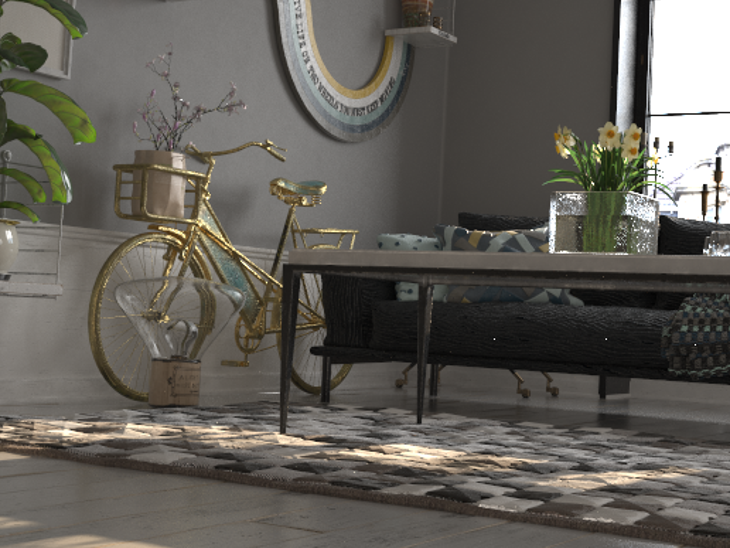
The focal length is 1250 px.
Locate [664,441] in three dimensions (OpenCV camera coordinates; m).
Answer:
(0.87, 0.48, 3.59)

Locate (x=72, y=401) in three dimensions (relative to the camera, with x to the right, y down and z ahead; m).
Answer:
(-1.00, 0.43, 4.38)

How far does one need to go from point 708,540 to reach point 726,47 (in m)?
37.3

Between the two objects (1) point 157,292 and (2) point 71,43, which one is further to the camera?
(2) point 71,43

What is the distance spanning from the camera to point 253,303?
4.92 metres

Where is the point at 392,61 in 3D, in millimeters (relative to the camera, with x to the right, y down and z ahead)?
(134, -1024, 6010)

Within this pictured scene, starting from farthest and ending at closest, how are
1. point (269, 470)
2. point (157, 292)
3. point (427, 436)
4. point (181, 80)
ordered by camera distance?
point (181, 80), point (157, 292), point (427, 436), point (269, 470)

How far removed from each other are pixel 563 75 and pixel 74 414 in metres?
3.36

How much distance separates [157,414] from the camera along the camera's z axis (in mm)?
3831

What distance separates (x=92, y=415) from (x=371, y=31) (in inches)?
112

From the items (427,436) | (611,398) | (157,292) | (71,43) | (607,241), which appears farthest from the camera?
(611,398)

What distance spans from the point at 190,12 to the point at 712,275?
9.20 feet

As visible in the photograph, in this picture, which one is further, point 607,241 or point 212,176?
point 212,176

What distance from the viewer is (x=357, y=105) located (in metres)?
5.77

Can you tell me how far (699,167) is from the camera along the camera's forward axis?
37.4 meters

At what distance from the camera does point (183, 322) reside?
161 inches

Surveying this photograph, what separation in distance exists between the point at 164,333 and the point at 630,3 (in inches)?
123

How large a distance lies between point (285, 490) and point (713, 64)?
1460 inches

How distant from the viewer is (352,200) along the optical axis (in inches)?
229

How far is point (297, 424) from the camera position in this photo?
365cm

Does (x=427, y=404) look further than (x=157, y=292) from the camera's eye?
Yes

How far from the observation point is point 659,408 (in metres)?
5.35

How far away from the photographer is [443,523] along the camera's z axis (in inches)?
83.3
